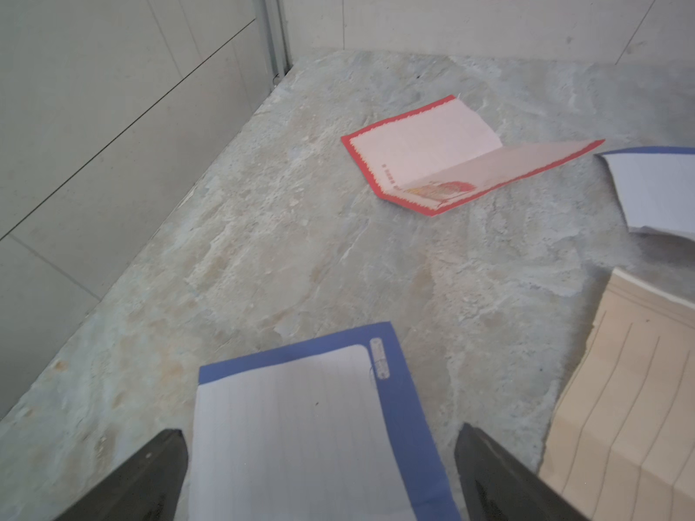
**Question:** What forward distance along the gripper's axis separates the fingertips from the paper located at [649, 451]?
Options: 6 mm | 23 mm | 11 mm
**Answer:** 23 mm

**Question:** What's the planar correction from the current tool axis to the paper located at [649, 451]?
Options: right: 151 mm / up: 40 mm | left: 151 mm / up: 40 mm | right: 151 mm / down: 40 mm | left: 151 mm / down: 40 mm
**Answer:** right: 151 mm / down: 40 mm

